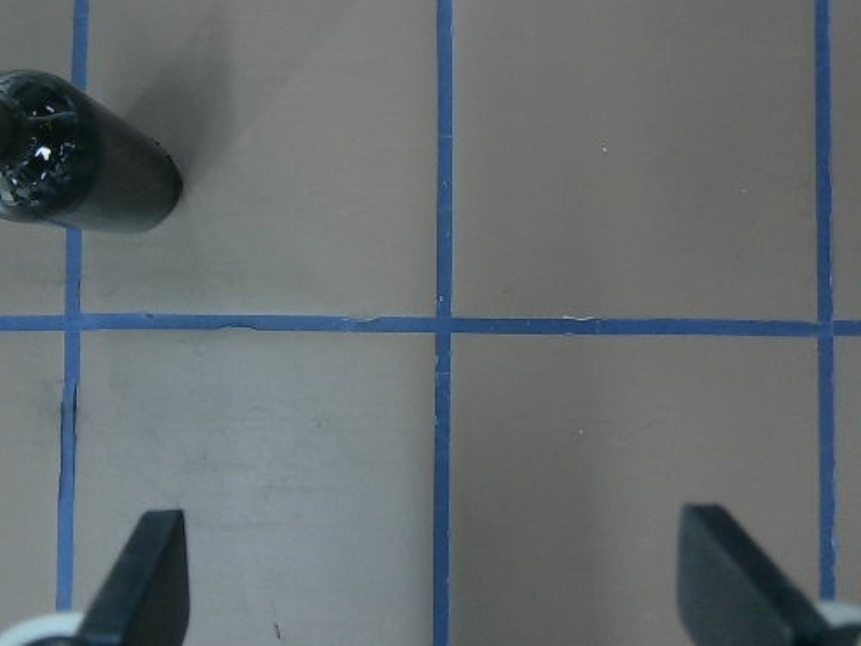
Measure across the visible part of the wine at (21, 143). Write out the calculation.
Physical size ≈ 6.8 cm
Edges: (14, 221), (29, 71)
Size in the image = √((29 − 14)² + (221 − 71)²) = 151 px
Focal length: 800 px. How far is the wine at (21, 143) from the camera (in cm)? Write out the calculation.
Depth = focal length × physical size ÷ size in the image = 800 × 6.8 ÷ 151 = 36.0 cm
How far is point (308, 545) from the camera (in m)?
0.511
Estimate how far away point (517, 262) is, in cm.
51.6
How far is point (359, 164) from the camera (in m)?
0.523
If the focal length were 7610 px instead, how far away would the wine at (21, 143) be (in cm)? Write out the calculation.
Depth = focal length × physical size ÷ size in the image = 7610 × 6.8 ÷ 151 = 342.7 cm
